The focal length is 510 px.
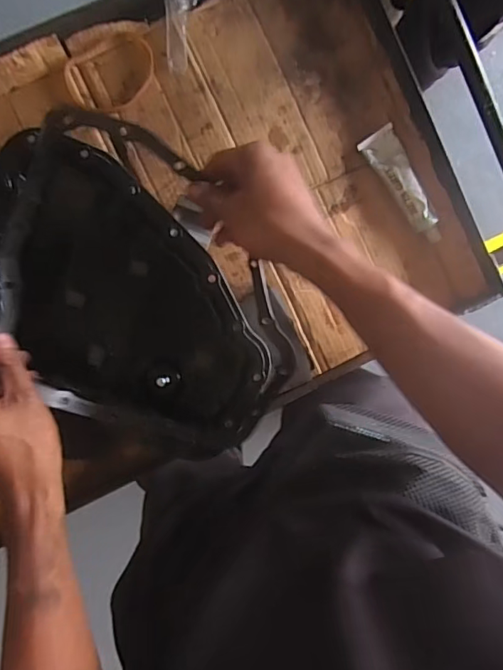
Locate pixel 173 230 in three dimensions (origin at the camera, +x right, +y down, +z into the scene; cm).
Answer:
(-7.9, -10.5, 51.1)

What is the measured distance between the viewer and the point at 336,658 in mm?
257

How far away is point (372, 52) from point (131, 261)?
1.185 feet

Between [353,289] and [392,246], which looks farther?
[392,246]

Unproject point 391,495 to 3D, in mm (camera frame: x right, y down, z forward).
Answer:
(117, 134, 426)

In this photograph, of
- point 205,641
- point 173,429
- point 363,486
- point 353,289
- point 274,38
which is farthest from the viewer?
point 274,38

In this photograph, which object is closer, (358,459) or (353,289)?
(353,289)

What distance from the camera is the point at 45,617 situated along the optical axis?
0.36 metres

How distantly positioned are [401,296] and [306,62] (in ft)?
1.13

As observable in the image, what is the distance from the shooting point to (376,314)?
0.38 m

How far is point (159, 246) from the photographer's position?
0.53 m

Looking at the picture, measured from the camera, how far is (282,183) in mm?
401

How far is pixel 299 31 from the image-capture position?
565 millimetres

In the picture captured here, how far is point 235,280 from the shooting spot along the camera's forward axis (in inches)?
22.46

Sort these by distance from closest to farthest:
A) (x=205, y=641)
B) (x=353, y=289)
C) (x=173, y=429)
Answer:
1. (x=205, y=641)
2. (x=353, y=289)
3. (x=173, y=429)

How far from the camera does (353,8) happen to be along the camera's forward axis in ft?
1.87

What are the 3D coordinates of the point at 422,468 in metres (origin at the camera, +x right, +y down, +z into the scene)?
(0.148, 0.115, 0.441)

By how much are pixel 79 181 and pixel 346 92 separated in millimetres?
314

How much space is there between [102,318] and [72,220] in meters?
0.11

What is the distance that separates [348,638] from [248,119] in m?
0.49

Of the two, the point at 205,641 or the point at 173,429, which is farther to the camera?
the point at 173,429

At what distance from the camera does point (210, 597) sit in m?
0.36

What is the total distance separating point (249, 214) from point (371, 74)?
0.30 meters
